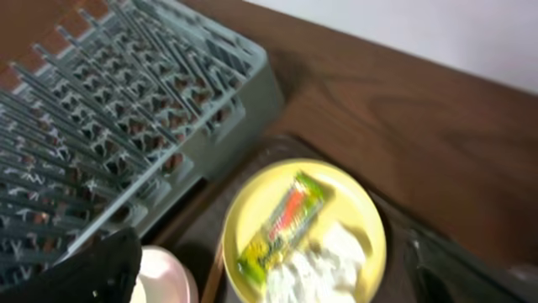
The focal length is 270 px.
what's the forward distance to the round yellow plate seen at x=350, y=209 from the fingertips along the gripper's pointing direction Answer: Approximately 19.2 centimeters.
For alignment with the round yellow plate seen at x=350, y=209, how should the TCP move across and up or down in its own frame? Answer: 9.7 centimeters right; 12.6 centimeters down.
